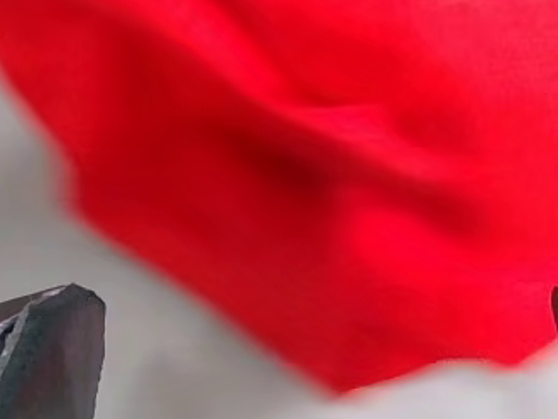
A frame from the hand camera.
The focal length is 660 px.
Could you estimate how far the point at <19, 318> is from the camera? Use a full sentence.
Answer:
The point at <19, 318> appears at a camera distance of 7.6 cm.
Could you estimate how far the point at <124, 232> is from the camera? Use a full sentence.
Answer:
The point at <124, 232> appears at a camera distance of 13.3 cm.
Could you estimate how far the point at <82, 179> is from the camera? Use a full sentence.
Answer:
The point at <82, 179> appears at a camera distance of 13.4 cm.
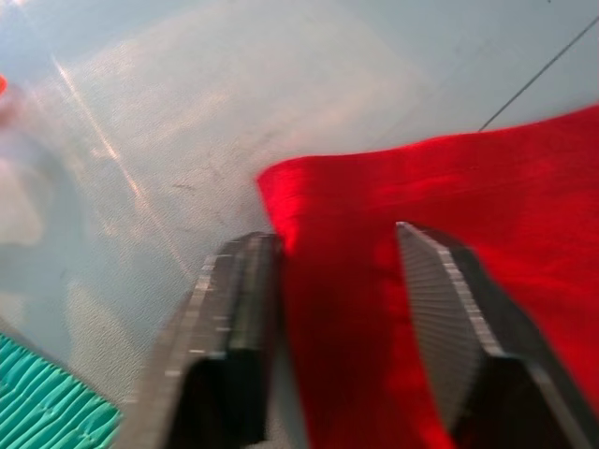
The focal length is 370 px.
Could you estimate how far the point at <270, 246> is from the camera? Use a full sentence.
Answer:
The point at <270, 246> appears at a camera distance of 8.6 cm.
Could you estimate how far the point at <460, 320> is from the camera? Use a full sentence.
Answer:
The point at <460, 320> appears at a camera distance of 6.4 cm.
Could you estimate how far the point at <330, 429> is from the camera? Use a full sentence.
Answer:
The point at <330, 429> appears at a camera distance of 7.6 cm.
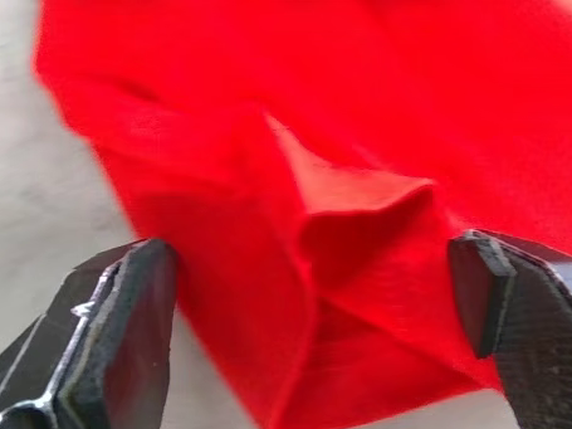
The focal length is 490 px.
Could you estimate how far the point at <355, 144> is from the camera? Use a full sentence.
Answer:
The point at <355, 144> appears at a camera distance of 11.3 cm.
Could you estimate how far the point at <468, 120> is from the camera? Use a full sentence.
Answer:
The point at <468, 120> appears at a camera distance of 12.2 cm.
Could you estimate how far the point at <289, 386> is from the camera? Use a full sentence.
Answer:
The point at <289, 386> appears at a camera distance of 9.5 cm.
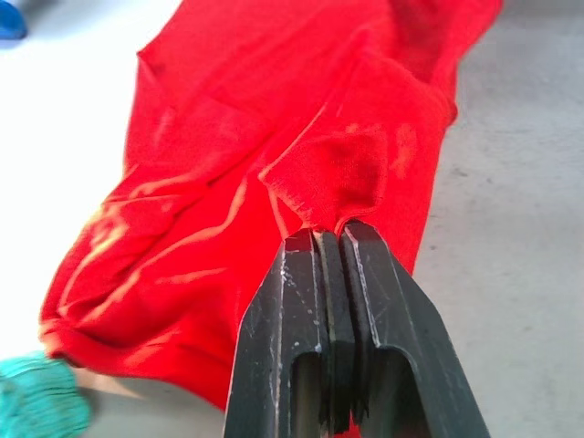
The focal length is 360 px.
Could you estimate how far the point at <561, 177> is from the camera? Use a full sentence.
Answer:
The point at <561, 177> appears at a camera distance of 18.5 cm.
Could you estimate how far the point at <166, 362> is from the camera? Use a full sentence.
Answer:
The point at <166, 362> appears at a camera distance of 12.5 cm.
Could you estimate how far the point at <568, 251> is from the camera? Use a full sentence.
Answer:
The point at <568, 251> appears at a camera distance of 16.8 cm.
